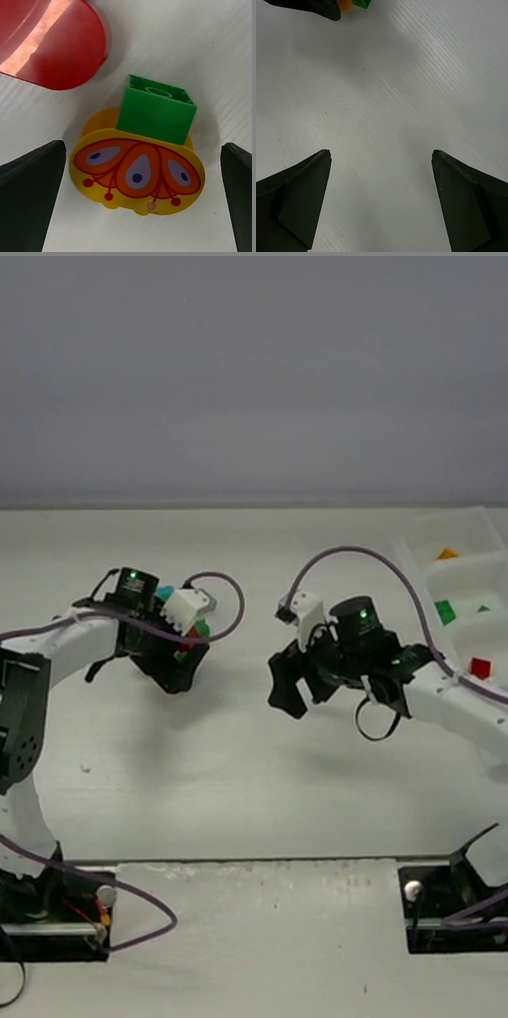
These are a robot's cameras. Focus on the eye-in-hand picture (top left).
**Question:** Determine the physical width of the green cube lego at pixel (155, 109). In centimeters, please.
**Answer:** 3.1 centimeters

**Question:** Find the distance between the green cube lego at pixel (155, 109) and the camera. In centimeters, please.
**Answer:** 11.8 centimeters

